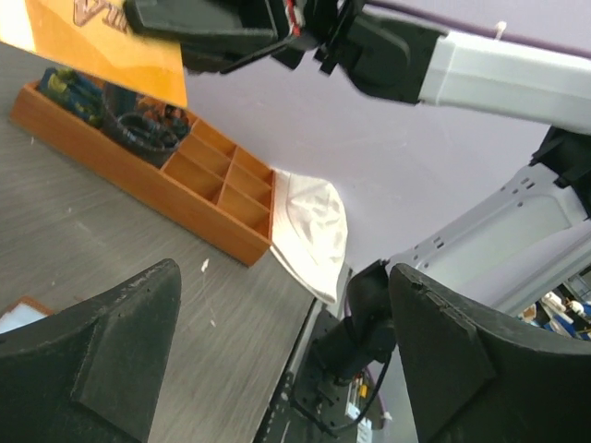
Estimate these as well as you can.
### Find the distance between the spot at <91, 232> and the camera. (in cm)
Its depth is about 41.4 cm.

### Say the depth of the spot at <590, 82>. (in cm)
Roughly 31.6 cm from the viewpoint.

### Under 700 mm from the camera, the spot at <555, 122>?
Yes.

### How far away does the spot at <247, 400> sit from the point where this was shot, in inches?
It's 15.4 in away.

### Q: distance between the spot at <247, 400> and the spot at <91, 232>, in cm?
23.6 cm or so.

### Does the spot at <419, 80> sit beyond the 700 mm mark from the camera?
No.

